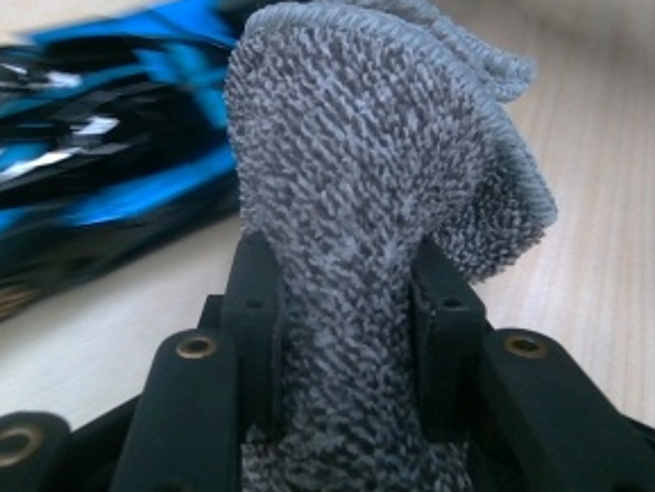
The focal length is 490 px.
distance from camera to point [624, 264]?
Roughly 19.3 cm from the viewpoint.
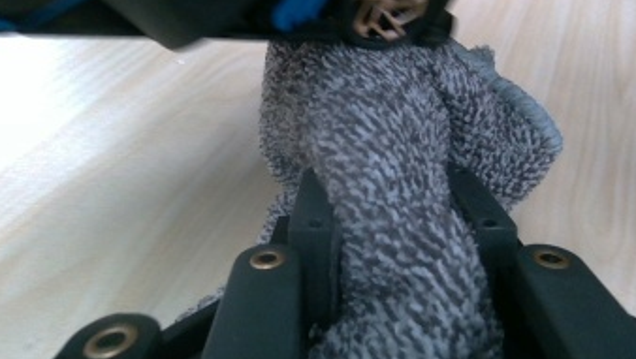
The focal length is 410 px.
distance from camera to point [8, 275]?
Roughly 13.9 cm from the viewpoint.
